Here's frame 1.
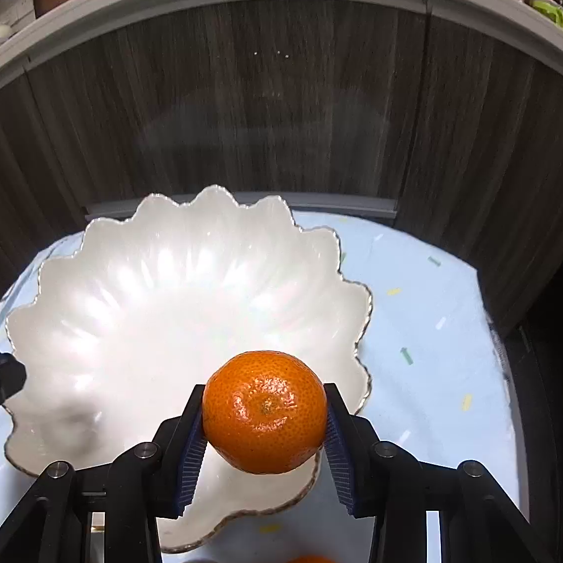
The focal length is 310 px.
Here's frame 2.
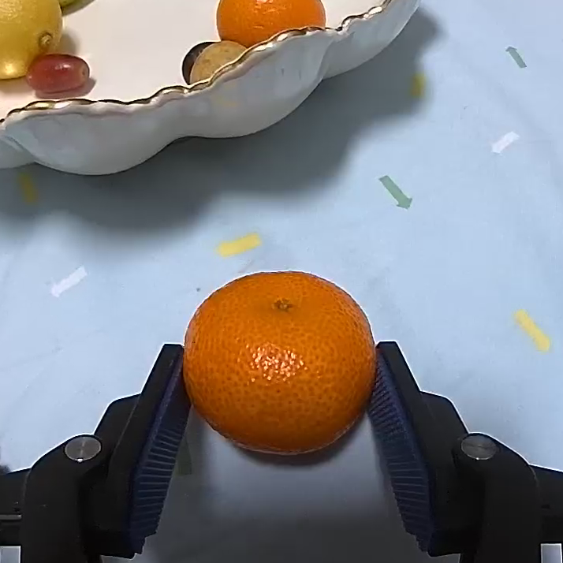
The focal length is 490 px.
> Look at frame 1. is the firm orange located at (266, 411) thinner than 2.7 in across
yes
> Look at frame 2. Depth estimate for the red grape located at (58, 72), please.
7.7 in
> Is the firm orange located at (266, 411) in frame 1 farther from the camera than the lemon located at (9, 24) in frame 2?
no
